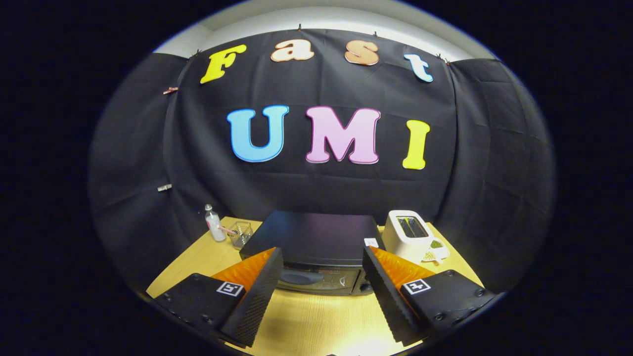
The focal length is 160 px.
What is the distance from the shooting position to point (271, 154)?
0.777 meters

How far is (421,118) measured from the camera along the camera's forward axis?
72.5 cm

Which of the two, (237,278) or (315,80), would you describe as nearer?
(237,278)

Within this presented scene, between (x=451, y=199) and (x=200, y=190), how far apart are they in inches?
62.78

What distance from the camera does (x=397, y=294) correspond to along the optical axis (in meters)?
0.063

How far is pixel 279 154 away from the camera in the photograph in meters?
0.777

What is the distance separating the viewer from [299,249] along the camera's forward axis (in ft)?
1.032

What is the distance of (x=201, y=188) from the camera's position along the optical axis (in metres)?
0.790

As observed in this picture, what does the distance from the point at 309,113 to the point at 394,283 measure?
802mm

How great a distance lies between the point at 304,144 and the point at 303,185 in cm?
23.5

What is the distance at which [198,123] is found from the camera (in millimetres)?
675

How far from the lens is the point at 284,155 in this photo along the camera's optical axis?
0.780 m

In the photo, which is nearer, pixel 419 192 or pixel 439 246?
pixel 439 246

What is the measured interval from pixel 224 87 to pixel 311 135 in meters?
0.645

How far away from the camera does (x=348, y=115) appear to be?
0.730 m

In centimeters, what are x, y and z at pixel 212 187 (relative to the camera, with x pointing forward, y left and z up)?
(79.0, 62.9, -1.8)

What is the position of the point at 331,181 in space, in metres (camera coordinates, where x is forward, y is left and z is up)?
(0.824, -0.050, 0.016)

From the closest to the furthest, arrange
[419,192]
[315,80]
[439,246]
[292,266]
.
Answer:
[292,266]
[439,246]
[315,80]
[419,192]

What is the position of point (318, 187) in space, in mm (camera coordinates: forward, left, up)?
(831, 13, -16)

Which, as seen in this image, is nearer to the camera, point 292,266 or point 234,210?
point 292,266

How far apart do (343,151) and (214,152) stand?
703 mm

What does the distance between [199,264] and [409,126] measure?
118.9 centimetres

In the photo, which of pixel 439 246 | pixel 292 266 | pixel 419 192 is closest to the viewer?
pixel 292 266
